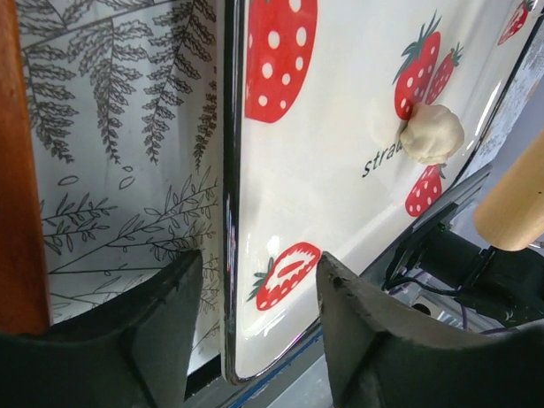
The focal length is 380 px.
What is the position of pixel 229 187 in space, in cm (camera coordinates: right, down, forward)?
(-1.3, -0.5, 11.4)

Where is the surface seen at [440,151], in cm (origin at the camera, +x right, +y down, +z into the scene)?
(10.4, -3.2, 23.9)

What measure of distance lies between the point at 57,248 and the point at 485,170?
0.723 metres

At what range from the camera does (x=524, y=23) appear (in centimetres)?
32.3

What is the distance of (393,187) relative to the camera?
0.294 m

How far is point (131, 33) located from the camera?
0.286 feet

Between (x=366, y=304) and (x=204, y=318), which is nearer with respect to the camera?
(x=366, y=304)

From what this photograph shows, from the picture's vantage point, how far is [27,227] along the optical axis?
75mm

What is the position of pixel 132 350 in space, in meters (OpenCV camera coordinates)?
(-0.025, 0.026, 0.067)

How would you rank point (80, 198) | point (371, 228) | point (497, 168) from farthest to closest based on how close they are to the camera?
1. point (497, 168)
2. point (371, 228)
3. point (80, 198)

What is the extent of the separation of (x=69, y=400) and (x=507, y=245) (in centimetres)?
27.0

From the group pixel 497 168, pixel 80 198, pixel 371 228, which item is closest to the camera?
pixel 80 198

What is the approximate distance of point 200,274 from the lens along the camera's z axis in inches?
5.47

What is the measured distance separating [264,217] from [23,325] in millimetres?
102

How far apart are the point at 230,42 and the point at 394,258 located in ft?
1.309

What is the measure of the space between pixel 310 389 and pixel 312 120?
15.38 inches

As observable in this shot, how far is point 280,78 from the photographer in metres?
0.130

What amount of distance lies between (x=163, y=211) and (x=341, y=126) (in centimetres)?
9.7

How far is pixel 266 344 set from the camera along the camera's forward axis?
23.7cm

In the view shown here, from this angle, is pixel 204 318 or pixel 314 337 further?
pixel 314 337

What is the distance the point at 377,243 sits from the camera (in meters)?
0.340

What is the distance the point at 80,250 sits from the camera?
107mm

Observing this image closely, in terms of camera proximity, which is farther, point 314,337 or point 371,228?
point 314,337
